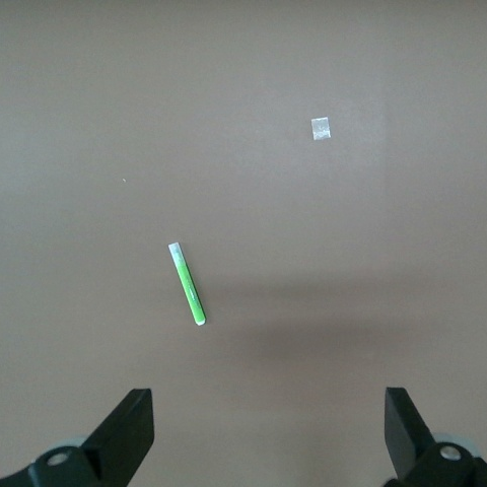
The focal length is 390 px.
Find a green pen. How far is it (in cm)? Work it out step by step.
Pixel: (175, 249)
Endpoints: (173, 244), (202, 324)
Apparent size = √((202 − 173)² + (324 − 244)²) = 85 px
Real size ≈ 13.0 cm
Depth = focal length × real size ÷ apparent size = 390 × 13.0 ÷ 85 = 59.6 cm
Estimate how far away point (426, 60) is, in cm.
53.1
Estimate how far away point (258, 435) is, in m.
0.639
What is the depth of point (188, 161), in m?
0.570
